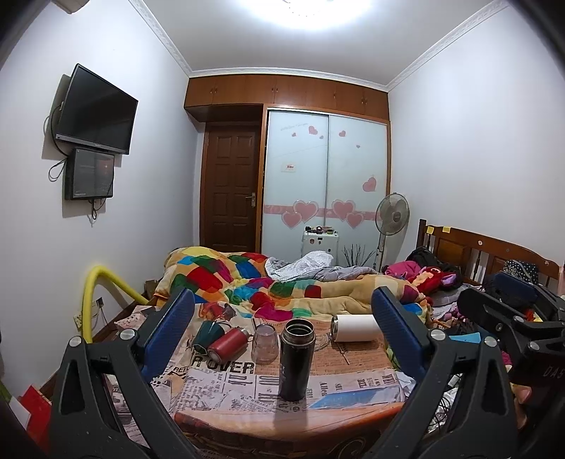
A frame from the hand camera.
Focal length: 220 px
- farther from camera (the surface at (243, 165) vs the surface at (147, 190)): The surface at (243, 165).
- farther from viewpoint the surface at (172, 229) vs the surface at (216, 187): The surface at (216, 187).
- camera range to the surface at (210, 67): 2.02 m.
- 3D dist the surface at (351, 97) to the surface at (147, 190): 2.50 m.
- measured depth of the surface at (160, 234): 2.03 m.
